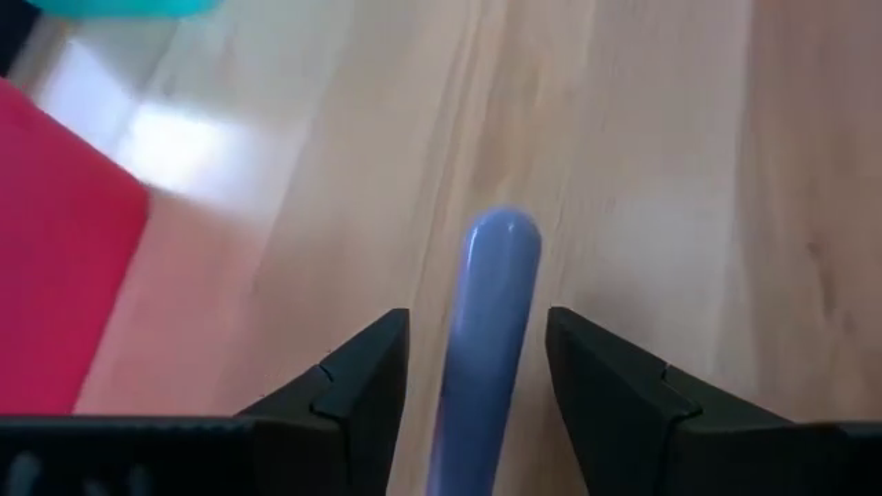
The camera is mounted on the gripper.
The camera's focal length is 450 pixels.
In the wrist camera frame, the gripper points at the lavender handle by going up.
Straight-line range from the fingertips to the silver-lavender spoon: 15 mm.
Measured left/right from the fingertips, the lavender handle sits 2 mm to the right.
